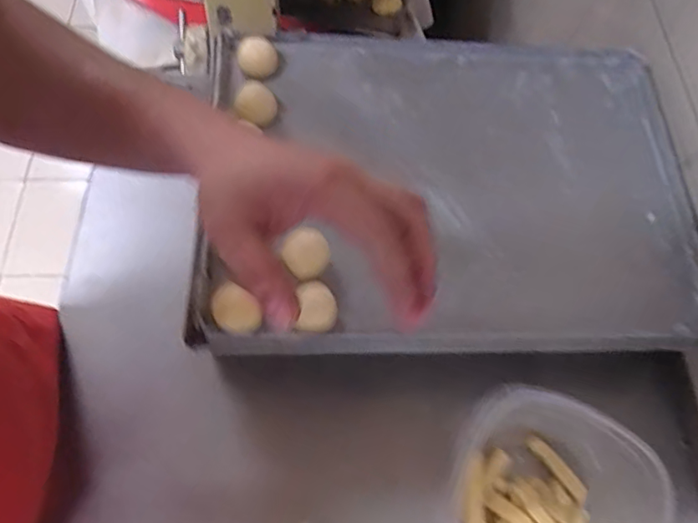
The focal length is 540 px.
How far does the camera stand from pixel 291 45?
56.0 centimetres

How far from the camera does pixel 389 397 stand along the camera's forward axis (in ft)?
1.648

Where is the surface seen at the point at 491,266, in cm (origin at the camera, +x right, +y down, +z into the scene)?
(12.5, 0.5, 47.3)

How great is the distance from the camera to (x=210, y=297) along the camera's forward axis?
1.399 feet

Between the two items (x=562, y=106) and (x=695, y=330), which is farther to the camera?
(x=562, y=106)

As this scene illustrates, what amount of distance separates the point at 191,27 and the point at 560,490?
2.124 feet

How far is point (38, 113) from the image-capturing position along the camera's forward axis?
1.131 ft

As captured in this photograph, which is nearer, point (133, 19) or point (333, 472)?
point (333, 472)

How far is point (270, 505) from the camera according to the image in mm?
463

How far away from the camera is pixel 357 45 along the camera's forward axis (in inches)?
22.06

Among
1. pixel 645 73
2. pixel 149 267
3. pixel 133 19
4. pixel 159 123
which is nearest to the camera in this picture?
pixel 159 123

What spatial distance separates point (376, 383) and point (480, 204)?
0.642 ft

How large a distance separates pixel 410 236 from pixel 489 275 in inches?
8.27

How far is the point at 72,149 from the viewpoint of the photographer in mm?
360

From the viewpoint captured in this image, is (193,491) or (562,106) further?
(562,106)

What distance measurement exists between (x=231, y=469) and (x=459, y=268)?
0.267 m

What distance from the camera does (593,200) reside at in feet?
1.675

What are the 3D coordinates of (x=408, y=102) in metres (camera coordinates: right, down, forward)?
(0.061, -0.164, 0.553)

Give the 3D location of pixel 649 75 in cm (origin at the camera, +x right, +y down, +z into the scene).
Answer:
(32.8, -20.3, 59.0)

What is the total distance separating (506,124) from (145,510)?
485 mm

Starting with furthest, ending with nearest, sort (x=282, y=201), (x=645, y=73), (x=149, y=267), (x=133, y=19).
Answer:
(x=133, y=19)
(x=645, y=73)
(x=149, y=267)
(x=282, y=201)

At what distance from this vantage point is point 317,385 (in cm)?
50.9

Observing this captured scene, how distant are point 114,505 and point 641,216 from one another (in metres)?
0.530
